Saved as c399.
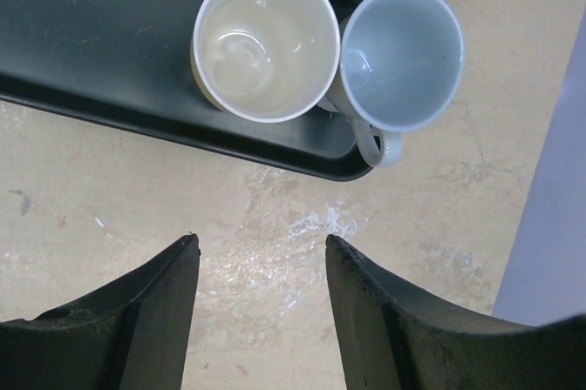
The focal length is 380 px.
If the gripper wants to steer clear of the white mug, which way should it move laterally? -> Left
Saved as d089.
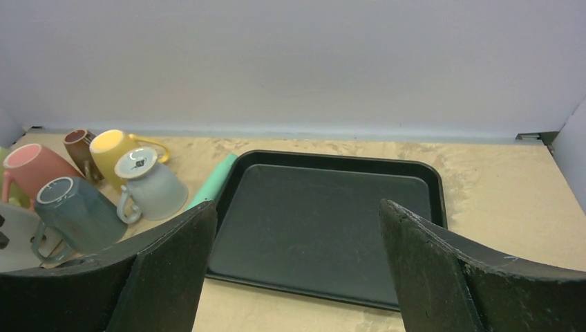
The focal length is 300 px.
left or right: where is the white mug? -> Left
